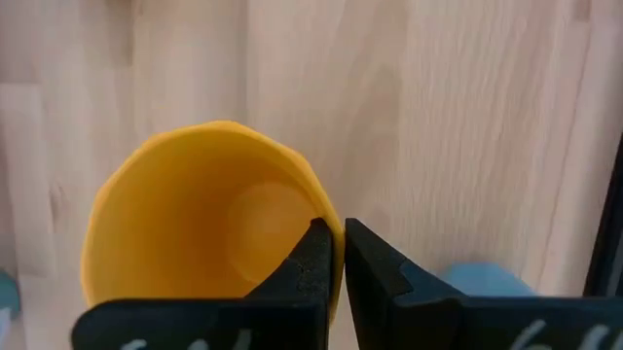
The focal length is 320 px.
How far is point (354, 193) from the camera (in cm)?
21.8
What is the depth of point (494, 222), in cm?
21.0
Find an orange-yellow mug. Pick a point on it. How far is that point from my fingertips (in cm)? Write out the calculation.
Where the fingertips would meet: pixel (339, 231), depth ≈ 10.9 cm
Orange-yellow mug: pixel (210, 199), depth ≈ 15.5 cm
Ahead = object depth - fingertip depth = 15.5 - 10.9 = 4.6 cm
Right of the fingertips ≈ -5.9 cm
Down from the fingertips ≈ -0.7 cm
Distance = √(ahead² + right² + down²) = √(4.6² + (-5.9)² + (-0.7)²) = 7.5 cm
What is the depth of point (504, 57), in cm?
19.1
